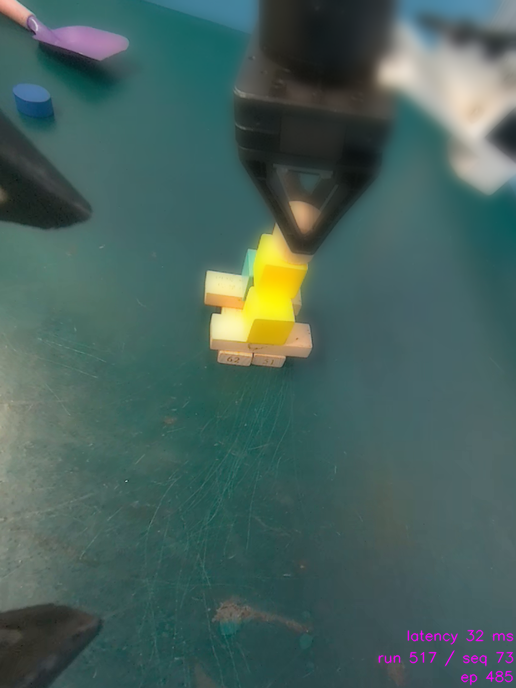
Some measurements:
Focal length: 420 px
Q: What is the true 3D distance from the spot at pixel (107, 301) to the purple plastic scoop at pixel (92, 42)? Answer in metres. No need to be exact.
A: 0.36
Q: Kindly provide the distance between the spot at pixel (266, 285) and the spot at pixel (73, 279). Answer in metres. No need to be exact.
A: 0.16
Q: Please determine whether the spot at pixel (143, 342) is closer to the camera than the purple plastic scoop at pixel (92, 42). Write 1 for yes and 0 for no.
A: 1
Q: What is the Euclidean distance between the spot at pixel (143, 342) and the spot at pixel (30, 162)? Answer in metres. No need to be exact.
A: 0.27
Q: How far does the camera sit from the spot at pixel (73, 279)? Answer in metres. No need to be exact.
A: 0.37
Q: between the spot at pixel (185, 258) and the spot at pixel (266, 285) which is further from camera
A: spot at pixel (185, 258)
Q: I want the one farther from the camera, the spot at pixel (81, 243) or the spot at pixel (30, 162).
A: spot at pixel (81, 243)
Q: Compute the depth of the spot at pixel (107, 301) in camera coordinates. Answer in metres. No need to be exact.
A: 0.36
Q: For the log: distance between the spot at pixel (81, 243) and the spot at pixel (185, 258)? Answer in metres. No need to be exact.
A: 0.08
